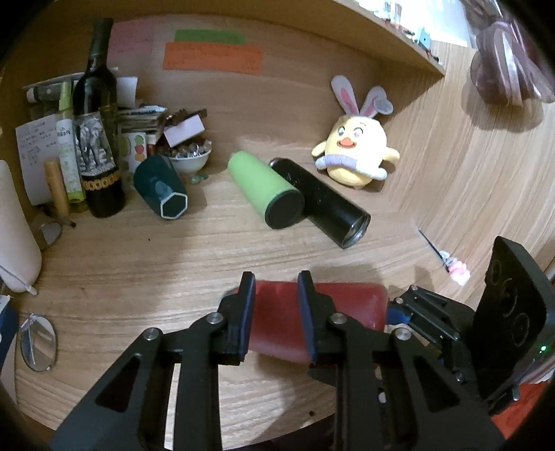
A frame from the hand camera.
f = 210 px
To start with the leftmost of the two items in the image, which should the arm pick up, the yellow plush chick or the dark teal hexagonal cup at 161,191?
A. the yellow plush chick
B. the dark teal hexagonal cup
B. the dark teal hexagonal cup
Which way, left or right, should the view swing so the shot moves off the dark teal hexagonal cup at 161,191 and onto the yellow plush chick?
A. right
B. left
A. right
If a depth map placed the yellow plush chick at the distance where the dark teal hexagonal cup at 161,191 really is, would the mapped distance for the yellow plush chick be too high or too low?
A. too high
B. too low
B. too low
